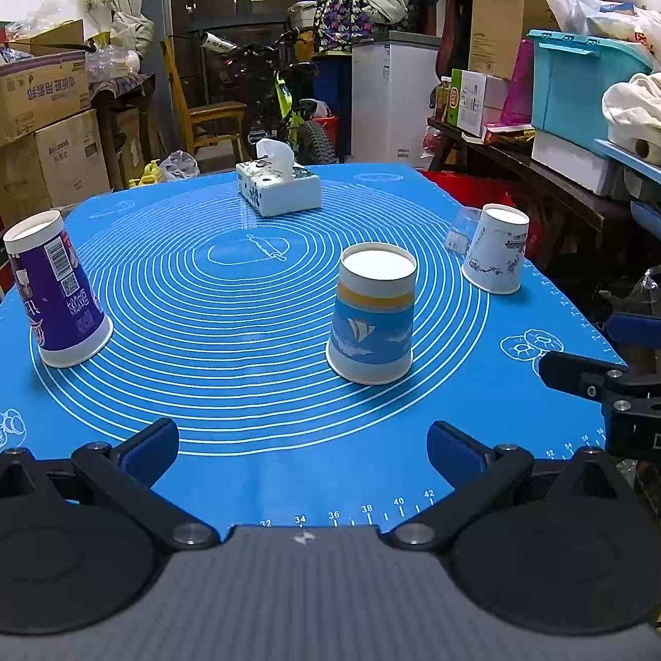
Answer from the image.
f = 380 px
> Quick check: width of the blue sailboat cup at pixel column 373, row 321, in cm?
About 5.5 centimeters
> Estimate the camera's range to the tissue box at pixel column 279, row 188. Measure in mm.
About 491 millimeters
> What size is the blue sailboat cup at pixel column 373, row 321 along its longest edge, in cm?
About 10.4 centimeters
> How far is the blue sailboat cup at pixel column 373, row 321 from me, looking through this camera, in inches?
About 9.7 inches
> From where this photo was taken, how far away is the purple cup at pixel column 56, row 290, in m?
About 0.262 meters
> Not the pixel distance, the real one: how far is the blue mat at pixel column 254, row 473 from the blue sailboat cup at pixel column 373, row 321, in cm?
About 12.4 centimeters
